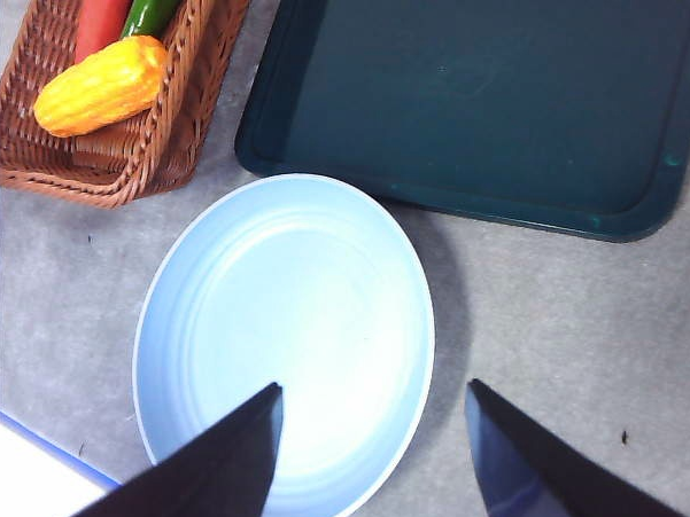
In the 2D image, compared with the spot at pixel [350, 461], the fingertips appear higher.
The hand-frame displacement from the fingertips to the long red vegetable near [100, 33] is 204 millimetres left, 99 millimetres up and 324 millimetres forward.
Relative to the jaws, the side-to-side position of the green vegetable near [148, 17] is 165 millimetres left.
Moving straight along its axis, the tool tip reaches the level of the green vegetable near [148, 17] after 320 millimetres.
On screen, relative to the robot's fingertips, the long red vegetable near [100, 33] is higher.
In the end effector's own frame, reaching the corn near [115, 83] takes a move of 175 millimetres left, 65 millimetres up and 273 millimetres forward.
